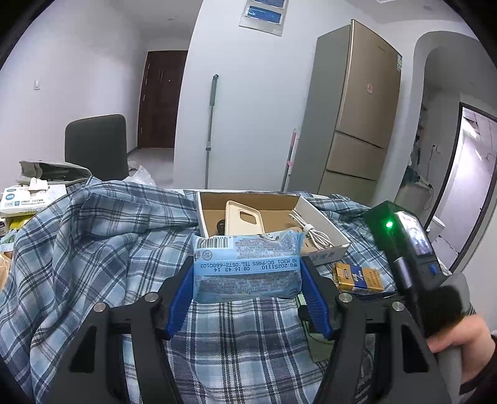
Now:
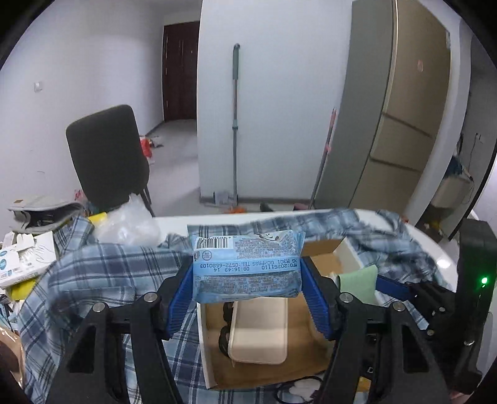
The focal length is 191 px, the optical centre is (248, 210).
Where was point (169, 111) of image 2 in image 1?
[143, 138]
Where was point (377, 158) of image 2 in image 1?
[332, 169]
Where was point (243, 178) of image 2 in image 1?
hidden
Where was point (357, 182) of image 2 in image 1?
[316, 193]
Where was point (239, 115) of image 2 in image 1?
[213, 138]
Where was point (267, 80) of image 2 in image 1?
[239, 108]
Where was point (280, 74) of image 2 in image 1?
[250, 102]
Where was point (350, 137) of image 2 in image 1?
[309, 156]
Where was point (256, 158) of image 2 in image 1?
[225, 178]
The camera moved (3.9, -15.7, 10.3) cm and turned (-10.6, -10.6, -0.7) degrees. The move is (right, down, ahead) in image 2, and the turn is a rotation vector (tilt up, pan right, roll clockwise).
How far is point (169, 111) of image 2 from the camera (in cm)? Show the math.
Match in image 1: (143, 138)
Lens distortion: too large to triangulate
Depth: about 330.8 cm
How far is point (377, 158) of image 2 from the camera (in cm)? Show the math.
Match in image 1: (332, 169)
Lens distortion: too large to triangulate
Depth: about 80.2 cm
